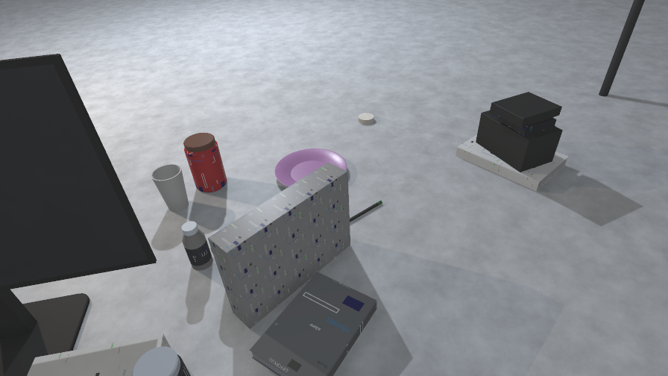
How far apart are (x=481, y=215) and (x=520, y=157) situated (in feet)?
0.653

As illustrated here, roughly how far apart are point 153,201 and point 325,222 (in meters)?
0.537

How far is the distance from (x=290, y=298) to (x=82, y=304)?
1.348ft

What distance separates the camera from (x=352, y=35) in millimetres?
2137

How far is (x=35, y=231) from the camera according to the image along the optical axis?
597 mm

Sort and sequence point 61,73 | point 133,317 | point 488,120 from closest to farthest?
point 61,73 < point 133,317 < point 488,120

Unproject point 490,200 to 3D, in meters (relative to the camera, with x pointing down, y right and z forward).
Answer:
(0.031, 0.388, 0.982)

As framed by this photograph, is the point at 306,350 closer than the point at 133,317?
Yes

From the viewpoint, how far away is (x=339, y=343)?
666mm

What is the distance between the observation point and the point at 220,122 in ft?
4.574

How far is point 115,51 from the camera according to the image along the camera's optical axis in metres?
2.121

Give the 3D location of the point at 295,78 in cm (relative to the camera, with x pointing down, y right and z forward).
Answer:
(-46.6, -16.4, 168.5)

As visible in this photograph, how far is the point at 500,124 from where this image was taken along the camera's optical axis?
3.391 ft

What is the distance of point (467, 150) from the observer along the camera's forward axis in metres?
1.115

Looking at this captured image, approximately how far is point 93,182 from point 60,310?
0.368 m

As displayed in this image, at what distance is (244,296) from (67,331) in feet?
1.156

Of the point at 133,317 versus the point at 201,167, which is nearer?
the point at 133,317

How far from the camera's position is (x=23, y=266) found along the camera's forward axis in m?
0.630

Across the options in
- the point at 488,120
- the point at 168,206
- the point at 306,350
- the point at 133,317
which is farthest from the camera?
the point at 488,120

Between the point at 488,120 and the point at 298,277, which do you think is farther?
the point at 488,120

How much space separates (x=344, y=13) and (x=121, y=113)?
158.7cm

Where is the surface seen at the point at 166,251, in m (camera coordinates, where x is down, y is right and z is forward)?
(0.145, -0.380, 0.897)

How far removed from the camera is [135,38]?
2.309 meters
